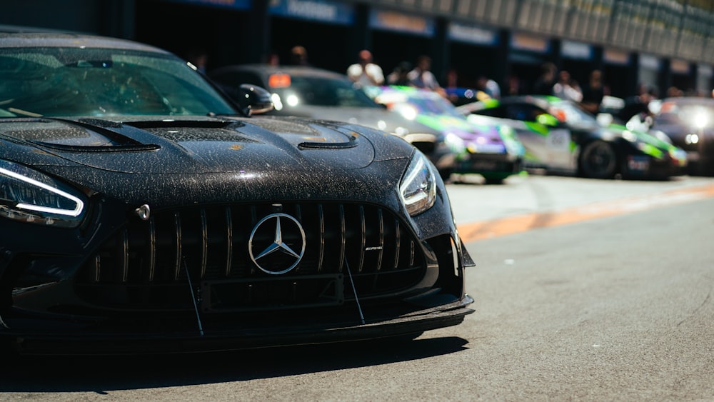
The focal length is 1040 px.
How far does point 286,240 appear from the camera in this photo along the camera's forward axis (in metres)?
3.77

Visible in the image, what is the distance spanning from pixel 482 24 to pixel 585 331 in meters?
29.1

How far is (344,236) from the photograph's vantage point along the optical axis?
3.88 metres

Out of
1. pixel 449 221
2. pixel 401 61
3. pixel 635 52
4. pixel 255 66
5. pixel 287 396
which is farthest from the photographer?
pixel 635 52

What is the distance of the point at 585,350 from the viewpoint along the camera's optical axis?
172 inches

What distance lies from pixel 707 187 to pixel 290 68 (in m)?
6.93

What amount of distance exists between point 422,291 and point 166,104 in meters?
1.73

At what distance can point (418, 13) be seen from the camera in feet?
97.0

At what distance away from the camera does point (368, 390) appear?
144 inches

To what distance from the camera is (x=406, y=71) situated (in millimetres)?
17766

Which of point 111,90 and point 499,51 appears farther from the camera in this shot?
point 499,51

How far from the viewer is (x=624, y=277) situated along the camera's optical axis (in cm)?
658

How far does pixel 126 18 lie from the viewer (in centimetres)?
1981

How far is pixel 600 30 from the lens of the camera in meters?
40.3

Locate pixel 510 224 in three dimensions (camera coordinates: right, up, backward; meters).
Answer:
(1.46, -0.22, -9.92)

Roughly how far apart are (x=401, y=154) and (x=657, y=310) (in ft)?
5.88

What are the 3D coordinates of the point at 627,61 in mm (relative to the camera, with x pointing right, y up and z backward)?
(11777, 6067, -45469)

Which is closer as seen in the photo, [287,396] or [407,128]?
[287,396]

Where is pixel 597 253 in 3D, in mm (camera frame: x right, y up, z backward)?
(1805, -396, -7816)

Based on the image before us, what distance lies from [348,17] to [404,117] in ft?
46.4

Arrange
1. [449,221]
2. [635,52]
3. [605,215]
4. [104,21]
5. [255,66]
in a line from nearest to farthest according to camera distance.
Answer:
1. [449,221]
2. [605,215]
3. [255,66]
4. [104,21]
5. [635,52]

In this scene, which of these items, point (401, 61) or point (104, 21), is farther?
point (401, 61)

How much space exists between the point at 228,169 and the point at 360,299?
0.70 meters
